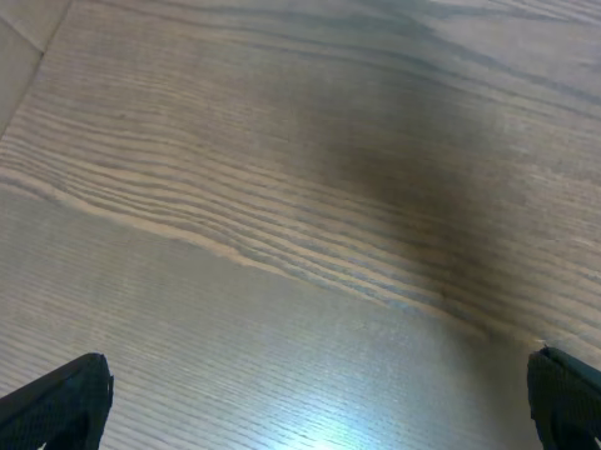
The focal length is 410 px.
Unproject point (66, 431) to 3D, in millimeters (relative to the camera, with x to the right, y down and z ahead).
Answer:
(-46, 41, 84)

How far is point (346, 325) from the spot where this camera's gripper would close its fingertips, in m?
0.22

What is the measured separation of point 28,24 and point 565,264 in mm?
510

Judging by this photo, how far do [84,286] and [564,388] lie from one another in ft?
1.17

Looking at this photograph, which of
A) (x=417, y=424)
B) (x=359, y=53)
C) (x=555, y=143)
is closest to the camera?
(x=417, y=424)

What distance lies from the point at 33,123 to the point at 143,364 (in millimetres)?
248

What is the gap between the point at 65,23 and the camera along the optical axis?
0.41 metres

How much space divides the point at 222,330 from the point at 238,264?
5.3 cm

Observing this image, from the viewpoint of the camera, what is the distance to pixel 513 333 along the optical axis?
0.29 m

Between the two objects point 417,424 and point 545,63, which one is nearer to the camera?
point 417,424

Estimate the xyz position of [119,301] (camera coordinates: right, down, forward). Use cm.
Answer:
(-14.7, 6.3, 34.2)

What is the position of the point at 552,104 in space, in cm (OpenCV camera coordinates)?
(21.4, -10.3, 32.8)

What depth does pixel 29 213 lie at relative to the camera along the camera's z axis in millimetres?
372

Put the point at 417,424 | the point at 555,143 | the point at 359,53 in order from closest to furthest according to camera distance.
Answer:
the point at 417,424
the point at 555,143
the point at 359,53

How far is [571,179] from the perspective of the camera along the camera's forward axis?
312 mm

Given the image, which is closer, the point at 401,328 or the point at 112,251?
the point at 401,328

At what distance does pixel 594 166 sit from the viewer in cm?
31.1

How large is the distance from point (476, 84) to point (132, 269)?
0.33 metres

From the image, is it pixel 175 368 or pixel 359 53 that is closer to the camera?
pixel 175 368

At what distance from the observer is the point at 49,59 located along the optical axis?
40.7 cm

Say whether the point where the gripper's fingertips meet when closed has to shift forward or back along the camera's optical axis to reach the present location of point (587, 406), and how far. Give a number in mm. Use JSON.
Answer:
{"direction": "back", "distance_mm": 24}

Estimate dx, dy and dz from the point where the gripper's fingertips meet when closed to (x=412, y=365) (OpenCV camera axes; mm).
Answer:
(78, 72, 203)

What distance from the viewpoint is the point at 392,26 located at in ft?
1.20

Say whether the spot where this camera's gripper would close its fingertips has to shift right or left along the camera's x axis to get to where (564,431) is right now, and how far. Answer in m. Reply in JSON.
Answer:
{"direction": "right", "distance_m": 0.048}

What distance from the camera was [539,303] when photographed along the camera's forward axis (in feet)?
0.97

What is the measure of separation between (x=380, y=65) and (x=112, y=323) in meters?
0.32

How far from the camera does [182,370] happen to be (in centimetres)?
32.2
